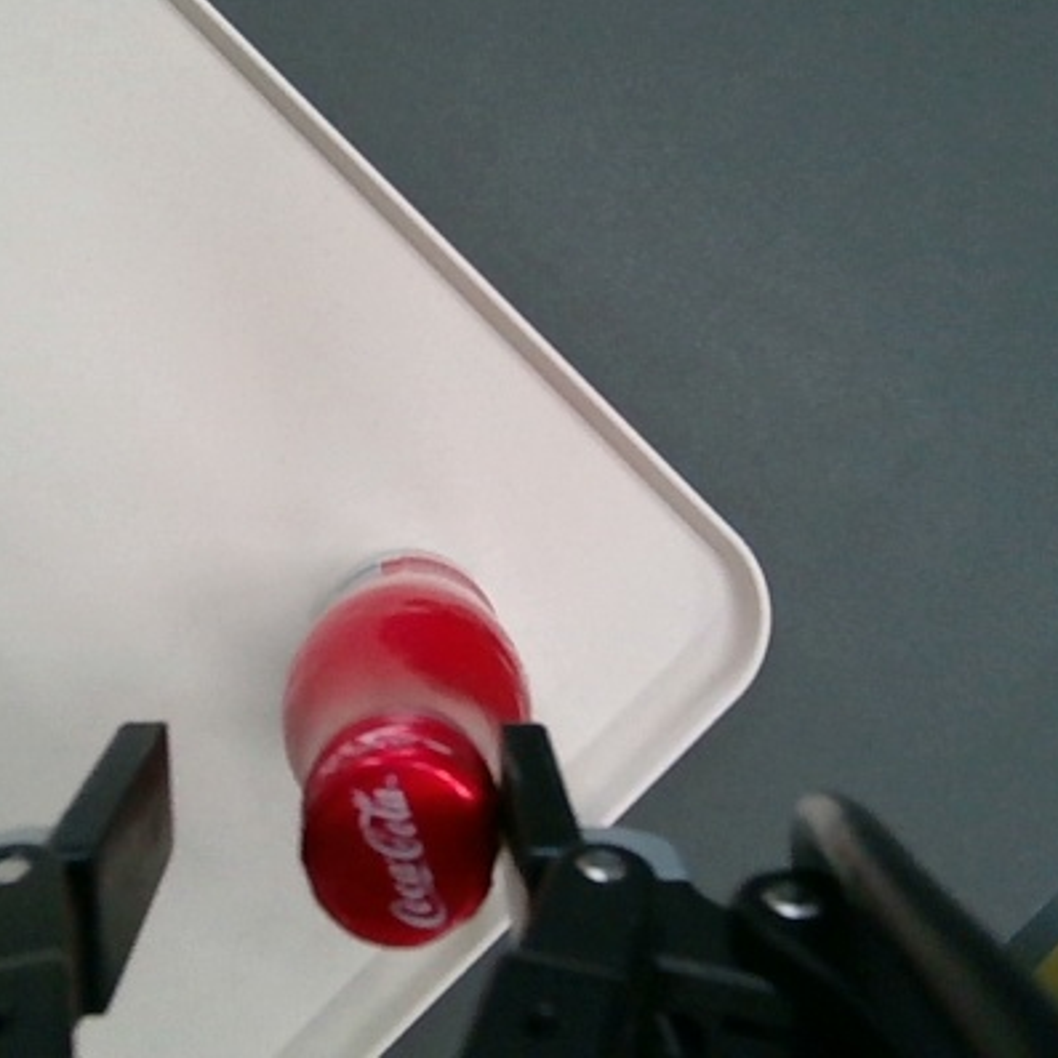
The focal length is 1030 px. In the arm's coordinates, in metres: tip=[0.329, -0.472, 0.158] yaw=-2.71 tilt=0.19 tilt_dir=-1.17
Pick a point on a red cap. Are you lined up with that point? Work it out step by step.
Red cap: at (401, 827)
Going straight down, the gripper lands at: (318, 772)
Error right in the picture ≈ 0.012 m
Error up in the picture ≈ -0.002 m
Picture right, in the arm's axes = (cos(yaw), sin(yaw)) = (cos(-2.71), sin(-2.71)) = (-0.908, -0.418)
Picture up, in the arm's axes = (-sin(yaw), cos(yaw)) = (0.418, -0.908)
Move = error right × picture right + error up × picture up = 0.012 × (-0.908, -0.418) + (-0.002) × (0.418, -0.908) = (-0.012, -0.003) m
Target = tip + move = (0.329, -0.472) + (-0.012, -0.003) = (0.317, -0.475) m
Length of the move = √((-0.012)² + (-0.003)²) = 0.012 m
Lined up (within 0.02 m)? 0.012 < 0.02, so yes
